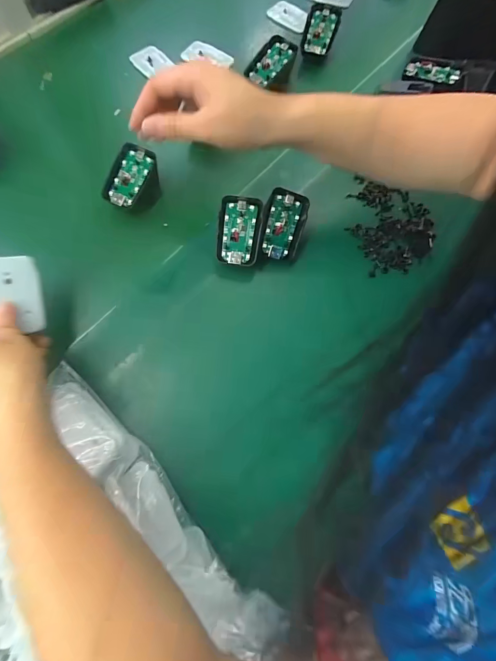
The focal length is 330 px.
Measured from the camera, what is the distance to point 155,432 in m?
0.30

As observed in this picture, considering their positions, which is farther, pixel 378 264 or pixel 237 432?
pixel 378 264

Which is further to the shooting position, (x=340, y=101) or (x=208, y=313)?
(x=208, y=313)

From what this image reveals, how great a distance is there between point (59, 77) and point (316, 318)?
1.999ft

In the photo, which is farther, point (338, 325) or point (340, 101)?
point (338, 325)

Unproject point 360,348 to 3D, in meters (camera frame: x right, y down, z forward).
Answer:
(0.112, 0.016, 0.333)

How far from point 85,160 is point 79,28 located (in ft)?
0.88

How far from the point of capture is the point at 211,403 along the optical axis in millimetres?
325

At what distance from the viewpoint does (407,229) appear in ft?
1.24

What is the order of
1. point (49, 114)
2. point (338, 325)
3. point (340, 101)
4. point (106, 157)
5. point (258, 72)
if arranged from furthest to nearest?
point (106, 157)
point (49, 114)
point (258, 72)
point (338, 325)
point (340, 101)

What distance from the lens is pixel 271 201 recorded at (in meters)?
0.33

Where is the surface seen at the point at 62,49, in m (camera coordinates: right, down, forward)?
(-0.298, -0.454, 0.487)

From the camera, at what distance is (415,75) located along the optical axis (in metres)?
0.42

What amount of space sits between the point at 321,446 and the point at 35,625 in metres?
0.22

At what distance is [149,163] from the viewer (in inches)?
13.69

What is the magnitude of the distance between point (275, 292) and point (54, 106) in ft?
1.92

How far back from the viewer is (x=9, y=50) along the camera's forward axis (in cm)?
43.0

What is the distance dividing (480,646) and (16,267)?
371mm

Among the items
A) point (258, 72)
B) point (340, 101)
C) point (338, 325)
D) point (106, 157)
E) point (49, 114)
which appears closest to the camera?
point (340, 101)

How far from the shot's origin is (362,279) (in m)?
0.36

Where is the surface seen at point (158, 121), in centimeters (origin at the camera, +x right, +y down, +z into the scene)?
(-7.5, -17.4, 25.8)

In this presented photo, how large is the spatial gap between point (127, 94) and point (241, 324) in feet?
1.94

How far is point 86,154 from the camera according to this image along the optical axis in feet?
2.27
